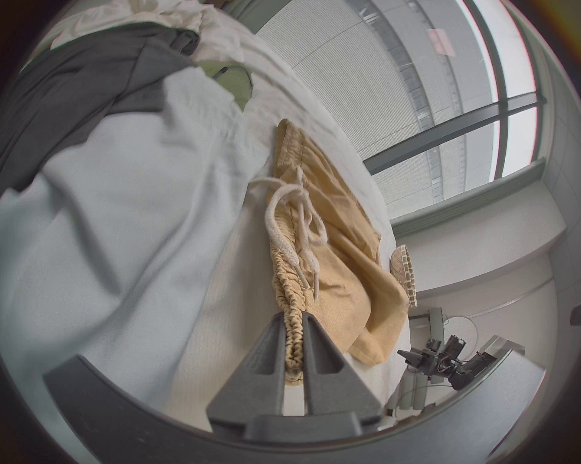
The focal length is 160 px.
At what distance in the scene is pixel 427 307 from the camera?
1.620 meters

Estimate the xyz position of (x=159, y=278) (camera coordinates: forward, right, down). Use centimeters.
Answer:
(6.4, -6.7, 2.3)

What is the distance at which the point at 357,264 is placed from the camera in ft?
0.627

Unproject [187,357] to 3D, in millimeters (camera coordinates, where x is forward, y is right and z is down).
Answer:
(67, -61, 75)

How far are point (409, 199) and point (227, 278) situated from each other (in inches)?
79.26

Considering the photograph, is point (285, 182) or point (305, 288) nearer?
point (305, 288)

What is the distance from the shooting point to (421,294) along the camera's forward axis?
59.67 inches

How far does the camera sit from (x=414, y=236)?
1.698 m

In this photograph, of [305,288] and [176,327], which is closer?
[176,327]

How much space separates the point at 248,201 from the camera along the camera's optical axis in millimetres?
141

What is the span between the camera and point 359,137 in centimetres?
111.1

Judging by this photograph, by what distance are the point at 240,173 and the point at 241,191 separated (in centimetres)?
1.7

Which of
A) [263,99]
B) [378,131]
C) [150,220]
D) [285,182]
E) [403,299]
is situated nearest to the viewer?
[150,220]

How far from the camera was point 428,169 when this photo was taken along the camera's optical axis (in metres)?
1.144

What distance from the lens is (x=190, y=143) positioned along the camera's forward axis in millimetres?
87

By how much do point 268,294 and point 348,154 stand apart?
2.377 feet

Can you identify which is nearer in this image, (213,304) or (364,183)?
(213,304)

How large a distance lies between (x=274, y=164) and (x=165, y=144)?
0.130 meters

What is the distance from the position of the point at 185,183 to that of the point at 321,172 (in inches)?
6.48

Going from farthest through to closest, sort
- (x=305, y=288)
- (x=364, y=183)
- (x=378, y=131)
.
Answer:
1. (x=378, y=131)
2. (x=364, y=183)
3. (x=305, y=288)

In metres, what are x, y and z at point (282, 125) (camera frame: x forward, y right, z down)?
(0.213, -0.012, -0.165)

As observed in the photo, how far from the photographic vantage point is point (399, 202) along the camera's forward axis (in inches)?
61.25

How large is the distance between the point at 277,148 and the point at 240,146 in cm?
7.1
